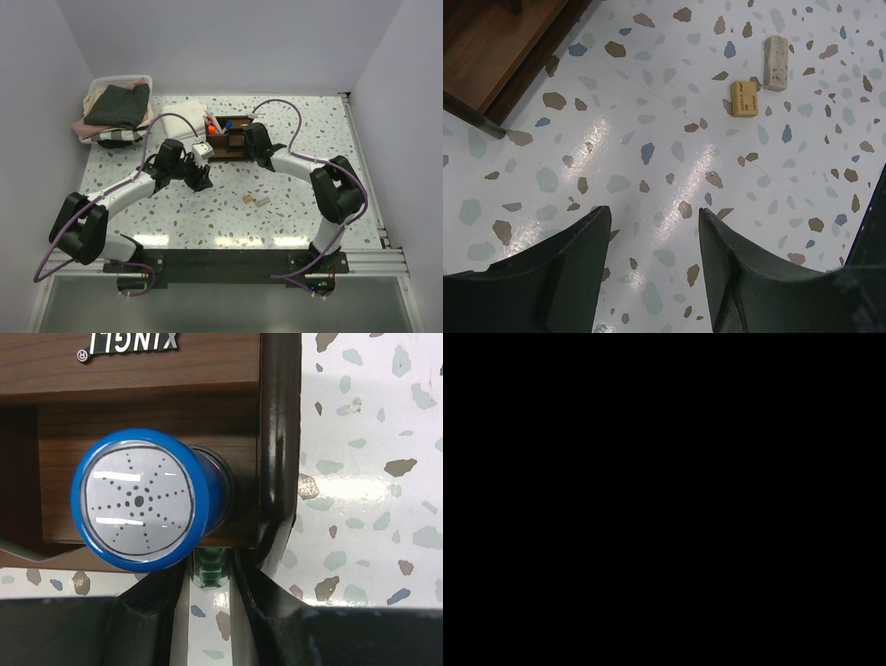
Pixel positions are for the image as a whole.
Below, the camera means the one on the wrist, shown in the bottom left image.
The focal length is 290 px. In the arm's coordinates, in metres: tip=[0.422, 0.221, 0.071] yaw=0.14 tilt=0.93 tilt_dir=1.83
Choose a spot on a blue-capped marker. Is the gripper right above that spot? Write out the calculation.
Blue-capped marker: at (139, 500)
Going straight down, the gripper lands at: (209, 550)
Error right in the image: about 0.002 m
Error up in the image: about 0.017 m
Image right, in the arm's axes = (cos(yaw), sin(yaw)) = (cos(0.14), sin(0.14)) = (0.990, 0.140)
Image up, in the arm's axes = (-sin(yaw), cos(yaw)) = (-0.140, 0.990)
Move = error right * image right + error up * image up = 0.002 * (0.990, 0.140) + 0.017 * (-0.140, 0.990) = (0.000, 0.017) m
Target = tip + move = (0.422, 0.221) + (0.000, 0.017) = (0.422, 0.238) m
Distance to move = sqrt(0.000^2 + 0.017^2) = 0.017 m
Lined up (within 0.02 m)? 0.017 < 0.02, so yes
